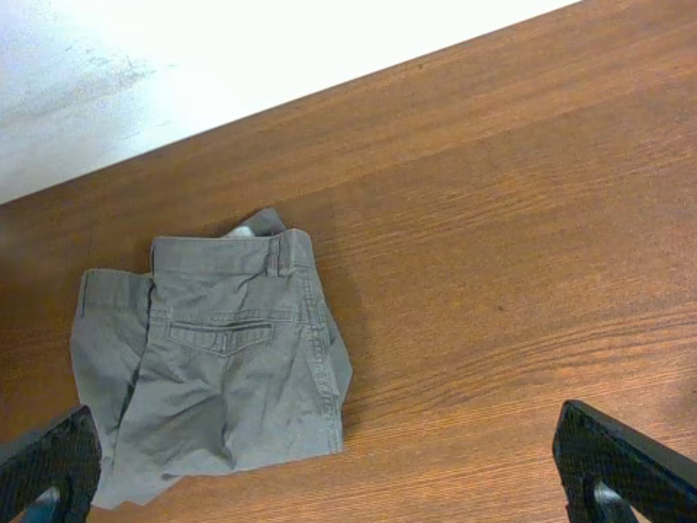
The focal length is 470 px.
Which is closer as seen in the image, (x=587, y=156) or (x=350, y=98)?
(x=587, y=156)

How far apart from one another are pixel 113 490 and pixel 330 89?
0.520 m

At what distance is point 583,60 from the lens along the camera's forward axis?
0.550 metres

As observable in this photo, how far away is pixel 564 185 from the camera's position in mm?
504

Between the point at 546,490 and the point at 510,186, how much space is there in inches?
11.77

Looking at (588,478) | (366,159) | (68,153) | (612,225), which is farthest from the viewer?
(68,153)

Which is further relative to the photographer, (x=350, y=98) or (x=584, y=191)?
(x=350, y=98)

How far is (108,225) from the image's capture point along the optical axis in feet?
2.063

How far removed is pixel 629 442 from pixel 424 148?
510 millimetres

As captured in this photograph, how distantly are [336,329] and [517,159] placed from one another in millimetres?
273

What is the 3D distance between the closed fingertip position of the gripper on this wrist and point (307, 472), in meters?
0.407

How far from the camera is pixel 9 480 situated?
0.067 m

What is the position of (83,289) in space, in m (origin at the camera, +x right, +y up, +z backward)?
(-0.276, -0.029, -0.478)

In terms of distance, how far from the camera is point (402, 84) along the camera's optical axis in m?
0.597

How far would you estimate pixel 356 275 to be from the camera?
1.713 ft

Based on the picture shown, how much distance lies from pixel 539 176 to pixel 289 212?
0.284m

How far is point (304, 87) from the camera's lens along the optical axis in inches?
24.32

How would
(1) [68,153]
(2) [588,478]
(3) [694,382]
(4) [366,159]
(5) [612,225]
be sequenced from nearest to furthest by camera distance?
(2) [588,478]
(3) [694,382]
(5) [612,225]
(4) [366,159]
(1) [68,153]

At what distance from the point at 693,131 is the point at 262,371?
49.8 cm

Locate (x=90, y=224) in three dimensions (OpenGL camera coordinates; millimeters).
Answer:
(-357, 51, -637)

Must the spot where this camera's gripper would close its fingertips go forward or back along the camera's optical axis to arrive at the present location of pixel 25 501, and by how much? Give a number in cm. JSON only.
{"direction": "back", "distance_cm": 2.4}

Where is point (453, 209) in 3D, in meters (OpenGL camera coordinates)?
(0.115, 0.057, -0.523)

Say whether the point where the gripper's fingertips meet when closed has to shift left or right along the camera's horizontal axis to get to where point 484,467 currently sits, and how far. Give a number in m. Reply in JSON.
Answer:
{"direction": "right", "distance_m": 0.127}

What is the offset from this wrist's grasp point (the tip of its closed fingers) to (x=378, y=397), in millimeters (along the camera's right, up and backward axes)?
(34, -101, -376)

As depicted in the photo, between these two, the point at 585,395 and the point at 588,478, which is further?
the point at 585,395

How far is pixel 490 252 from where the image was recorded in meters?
0.497

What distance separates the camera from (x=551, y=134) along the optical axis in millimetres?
527
